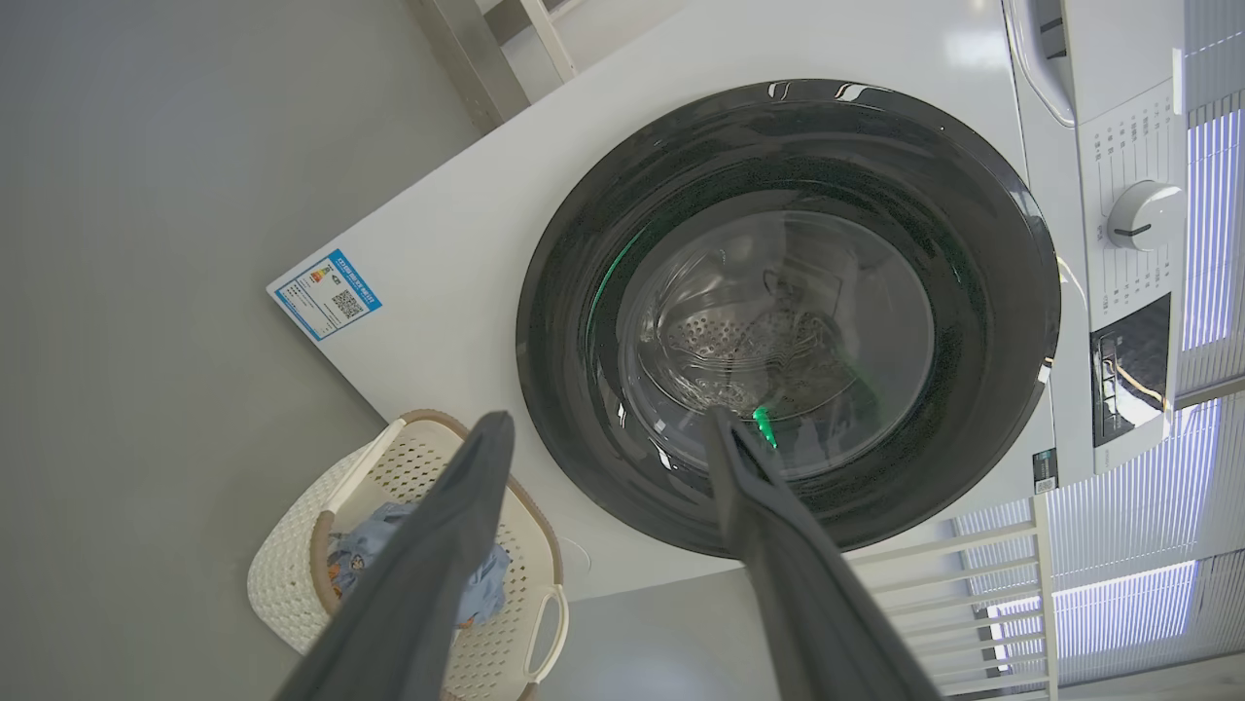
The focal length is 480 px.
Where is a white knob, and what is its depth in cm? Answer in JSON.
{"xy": [1144, 213], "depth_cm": 34.9}
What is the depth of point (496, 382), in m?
0.504
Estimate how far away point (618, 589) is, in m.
0.672
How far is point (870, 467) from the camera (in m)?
0.490
